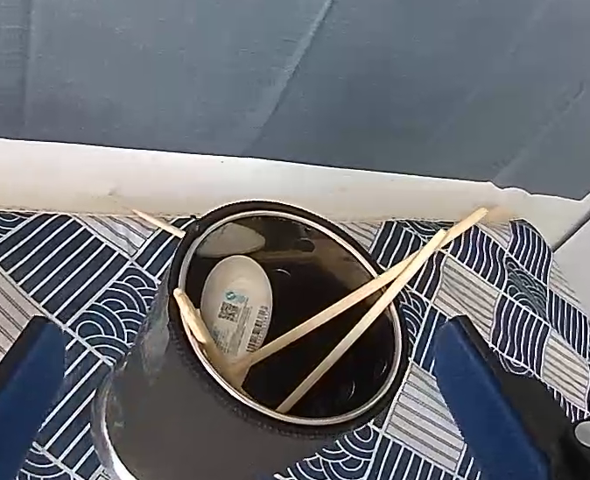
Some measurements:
(1) How far away from the viewer does the point at [235, 239] sit? Use mm. Roughly is fine. Digits only.
Solution: 246
(2) Compute the depth of the point at [302, 99] in camera coordinates. Use mm. Roughly is fine. Digits only.
Solution: 429
(3) Work out which of the point at [522, 97] and the point at [123, 215] is closer to the camera.
Solution: point at [123, 215]
(4) Could you check if the point at [373, 184] is closer to the camera than 300 mm? (yes/no)
Solution: no
(5) Estimate the camera's range to the point at [263, 300]. Use mm. Roughly is fine. Digits only.
Solution: 254
(6) the depth at the point at [249, 355]? Use mm. Roughly is fine. Digits only.
Solution: 246
